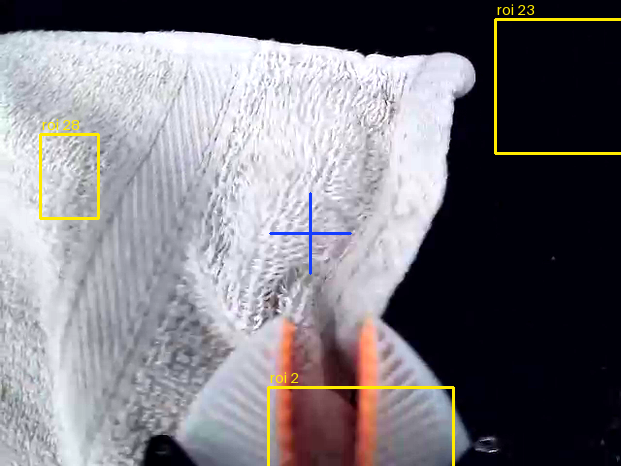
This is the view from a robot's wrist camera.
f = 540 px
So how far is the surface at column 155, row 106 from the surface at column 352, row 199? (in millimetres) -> 63
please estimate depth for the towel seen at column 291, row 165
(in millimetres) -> 132
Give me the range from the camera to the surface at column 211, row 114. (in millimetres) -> 139
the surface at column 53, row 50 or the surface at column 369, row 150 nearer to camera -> surface at column 369, row 150
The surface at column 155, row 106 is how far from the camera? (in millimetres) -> 142
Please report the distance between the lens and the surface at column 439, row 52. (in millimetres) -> 132
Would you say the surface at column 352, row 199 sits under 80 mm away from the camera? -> No.
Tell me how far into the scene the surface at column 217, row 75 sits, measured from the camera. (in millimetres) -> 141
